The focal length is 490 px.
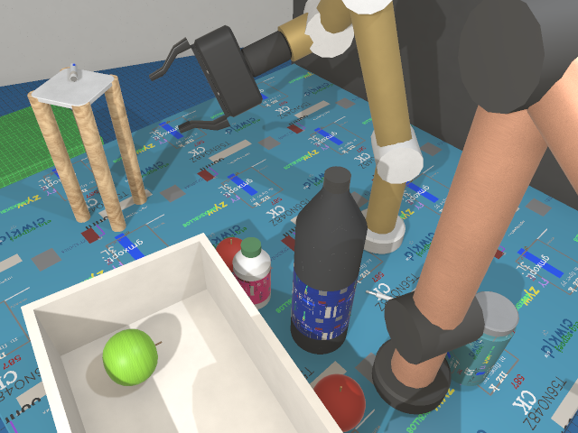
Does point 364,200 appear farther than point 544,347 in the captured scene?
Yes

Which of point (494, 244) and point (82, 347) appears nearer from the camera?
point (494, 244)

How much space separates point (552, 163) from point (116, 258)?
84.9 centimetres

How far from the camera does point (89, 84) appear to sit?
75.9 centimetres

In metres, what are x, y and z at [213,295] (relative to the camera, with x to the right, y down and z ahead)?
(-0.121, 0.126, 0.777)

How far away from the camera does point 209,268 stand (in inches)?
28.92

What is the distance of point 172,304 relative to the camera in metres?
0.78

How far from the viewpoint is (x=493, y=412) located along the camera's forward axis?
2.198 feet

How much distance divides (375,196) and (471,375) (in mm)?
311

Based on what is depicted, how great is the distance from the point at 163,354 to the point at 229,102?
0.38 m

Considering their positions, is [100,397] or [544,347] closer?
[100,397]

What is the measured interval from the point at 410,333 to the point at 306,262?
0.15 metres

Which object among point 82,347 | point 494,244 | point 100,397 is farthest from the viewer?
point 82,347

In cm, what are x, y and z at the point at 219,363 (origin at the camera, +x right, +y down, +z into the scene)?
(-10.2, 21.4, 70.9)

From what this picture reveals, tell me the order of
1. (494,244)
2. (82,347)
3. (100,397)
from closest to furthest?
(494,244) < (100,397) < (82,347)

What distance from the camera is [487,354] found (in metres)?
0.63

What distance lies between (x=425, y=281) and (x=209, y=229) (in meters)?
0.48

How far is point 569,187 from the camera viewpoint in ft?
3.15

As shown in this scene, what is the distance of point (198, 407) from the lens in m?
0.66

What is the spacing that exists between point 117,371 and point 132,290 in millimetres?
120

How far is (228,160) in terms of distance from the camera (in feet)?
3.47

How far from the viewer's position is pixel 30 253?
85.4 cm

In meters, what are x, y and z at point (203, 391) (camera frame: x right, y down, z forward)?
(-0.119, 0.244, 0.678)
